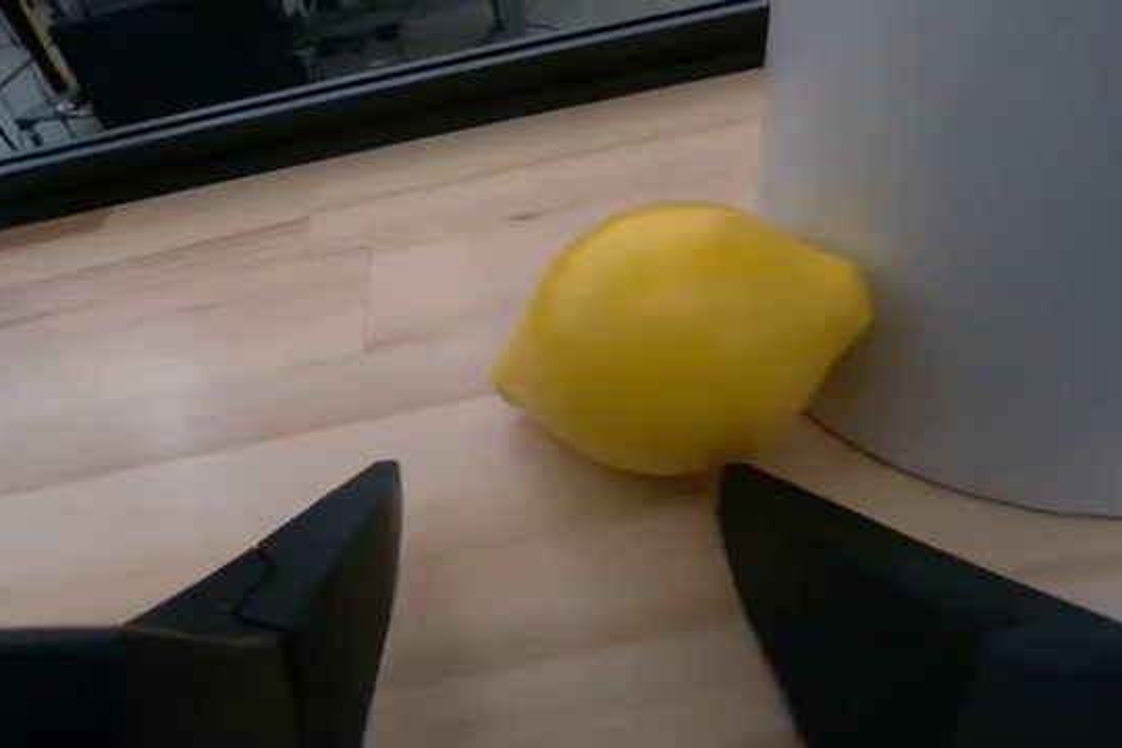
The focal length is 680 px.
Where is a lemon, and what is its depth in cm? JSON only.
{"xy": [692, 321], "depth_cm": 8.7}
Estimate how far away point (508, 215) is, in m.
0.170
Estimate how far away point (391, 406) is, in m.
0.130
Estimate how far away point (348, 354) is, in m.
0.143
